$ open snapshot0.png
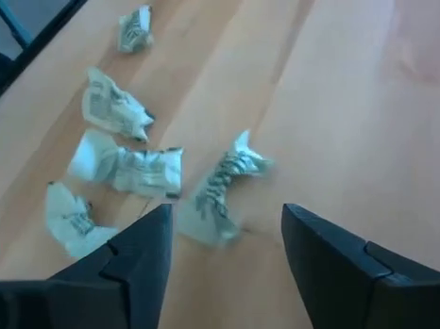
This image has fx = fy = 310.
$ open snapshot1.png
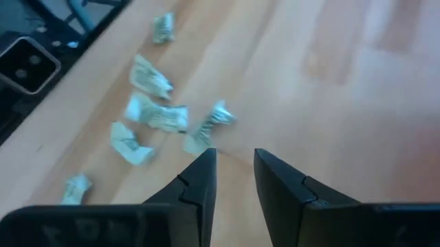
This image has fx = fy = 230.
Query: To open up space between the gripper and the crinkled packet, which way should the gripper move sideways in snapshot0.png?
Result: right
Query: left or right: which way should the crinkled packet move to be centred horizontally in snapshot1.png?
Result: right
